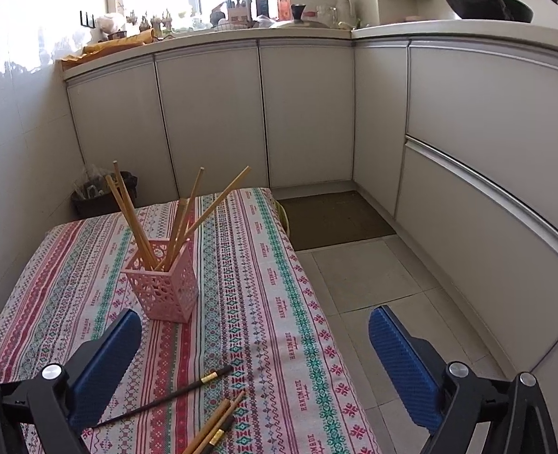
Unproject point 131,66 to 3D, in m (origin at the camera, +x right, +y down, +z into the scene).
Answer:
(-0.545, -0.616, 0.847)

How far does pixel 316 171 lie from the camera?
1.26 m

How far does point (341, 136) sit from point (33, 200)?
3.961 feet

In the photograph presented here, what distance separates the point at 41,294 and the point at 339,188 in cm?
123.6

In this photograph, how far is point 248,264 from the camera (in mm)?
478

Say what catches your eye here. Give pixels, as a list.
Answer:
- wall tiles (6,42)

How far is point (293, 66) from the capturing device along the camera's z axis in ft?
3.26

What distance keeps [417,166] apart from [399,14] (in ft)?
3.26

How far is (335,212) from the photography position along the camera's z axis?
122.4cm

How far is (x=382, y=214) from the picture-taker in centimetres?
115.0

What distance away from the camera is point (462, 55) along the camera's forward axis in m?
0.49

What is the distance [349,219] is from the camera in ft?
3.84

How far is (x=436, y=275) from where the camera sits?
805mm

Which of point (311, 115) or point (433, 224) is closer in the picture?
point (433, 224)

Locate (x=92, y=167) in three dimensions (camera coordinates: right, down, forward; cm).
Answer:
(-77.4, -25.7, 99.1)

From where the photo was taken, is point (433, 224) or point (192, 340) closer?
point (192, 340)

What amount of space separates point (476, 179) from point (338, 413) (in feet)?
1.99

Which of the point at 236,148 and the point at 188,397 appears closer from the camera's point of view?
the point at 188,397
